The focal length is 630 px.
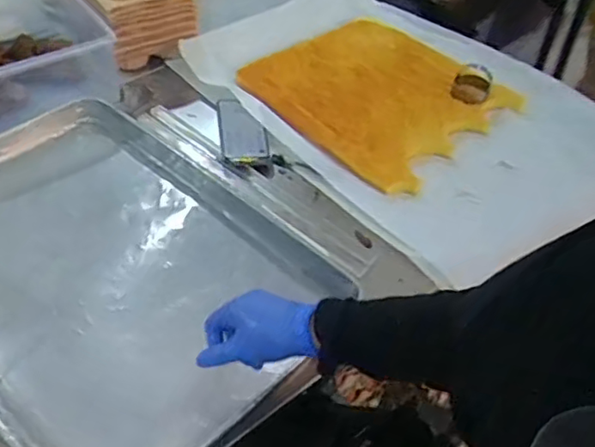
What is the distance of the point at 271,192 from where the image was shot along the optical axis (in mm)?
902

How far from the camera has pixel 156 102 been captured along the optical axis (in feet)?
3.475

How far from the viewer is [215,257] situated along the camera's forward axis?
823 mm

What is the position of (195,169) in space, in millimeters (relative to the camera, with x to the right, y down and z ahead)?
(-152, -80, 927)

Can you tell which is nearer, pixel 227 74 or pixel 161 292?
pixel 161 292

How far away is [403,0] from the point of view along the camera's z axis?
6.124 ft

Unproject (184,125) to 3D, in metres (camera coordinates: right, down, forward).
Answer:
(-0.186, -0.160, 1.023)

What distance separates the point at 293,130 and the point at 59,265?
0.400 meters

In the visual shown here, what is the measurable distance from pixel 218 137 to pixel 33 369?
1.455 ft

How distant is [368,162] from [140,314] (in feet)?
1.346

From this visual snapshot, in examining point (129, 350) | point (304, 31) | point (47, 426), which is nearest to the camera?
point (47, 426)

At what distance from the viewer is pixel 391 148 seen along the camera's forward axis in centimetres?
98.7

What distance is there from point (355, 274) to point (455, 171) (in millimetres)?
270

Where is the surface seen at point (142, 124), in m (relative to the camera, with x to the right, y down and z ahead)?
(-0.248, -0.159, 1.004)

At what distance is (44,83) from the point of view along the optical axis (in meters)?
1.003

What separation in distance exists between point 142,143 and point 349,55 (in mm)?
403

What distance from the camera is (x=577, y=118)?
0.990m

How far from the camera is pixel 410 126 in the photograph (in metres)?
1.009

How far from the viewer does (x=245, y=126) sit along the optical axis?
3.212 ft

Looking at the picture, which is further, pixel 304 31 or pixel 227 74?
pixel 304 31

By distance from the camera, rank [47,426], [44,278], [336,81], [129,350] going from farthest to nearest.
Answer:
[336,81], [44,278], [129,350], [47,426]

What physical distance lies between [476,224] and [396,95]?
270 mm

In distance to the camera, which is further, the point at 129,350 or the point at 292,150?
the point at 292,150
